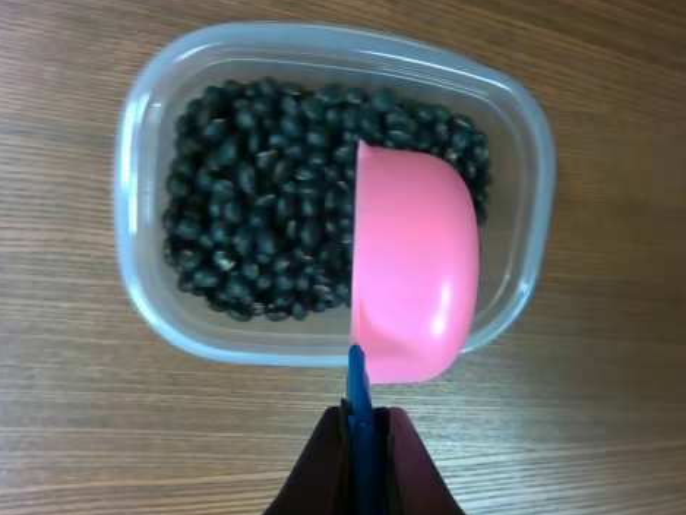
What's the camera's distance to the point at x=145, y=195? approx. 15.9 centimeters
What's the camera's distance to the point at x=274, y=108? approx. 18.2 centimeters
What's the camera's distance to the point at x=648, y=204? approx. 29.5 centimeters
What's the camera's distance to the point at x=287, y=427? approx. 26.7 centimeters
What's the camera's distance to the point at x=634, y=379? approx. 32.5 centimeters
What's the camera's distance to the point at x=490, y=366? approx. 29.2 centimeters
